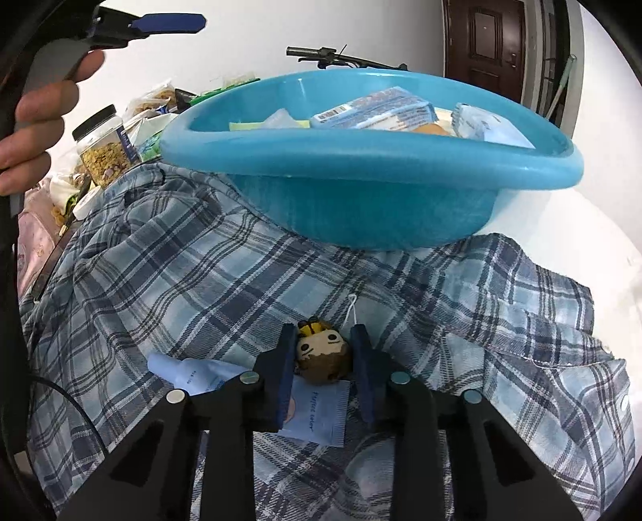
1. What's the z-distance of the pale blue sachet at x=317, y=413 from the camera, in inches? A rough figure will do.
4 inches
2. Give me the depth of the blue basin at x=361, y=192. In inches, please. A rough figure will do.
4 inches
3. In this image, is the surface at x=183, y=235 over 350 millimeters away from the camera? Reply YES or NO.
NO
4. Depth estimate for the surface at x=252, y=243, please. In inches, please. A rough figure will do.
7 inches
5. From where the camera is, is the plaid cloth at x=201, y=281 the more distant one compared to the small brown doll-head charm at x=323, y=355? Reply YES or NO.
YES
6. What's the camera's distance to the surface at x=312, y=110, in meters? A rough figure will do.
0.29 meters
